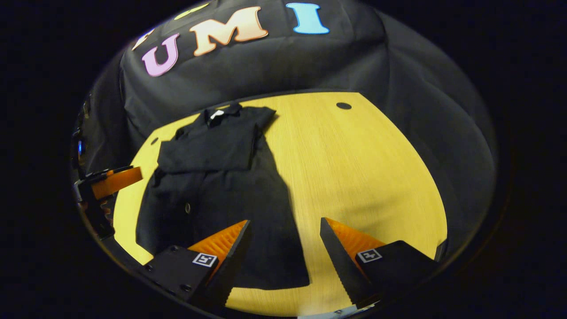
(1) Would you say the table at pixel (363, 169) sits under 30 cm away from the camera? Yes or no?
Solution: yes
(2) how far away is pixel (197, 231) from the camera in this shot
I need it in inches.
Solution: 7.2 in
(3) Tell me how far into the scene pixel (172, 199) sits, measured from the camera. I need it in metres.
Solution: 0.224 m
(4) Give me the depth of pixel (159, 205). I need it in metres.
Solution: 0.216 m
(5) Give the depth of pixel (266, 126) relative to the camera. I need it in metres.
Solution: 0.341 m
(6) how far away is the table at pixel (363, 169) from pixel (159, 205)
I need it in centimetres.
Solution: 40.0 cm
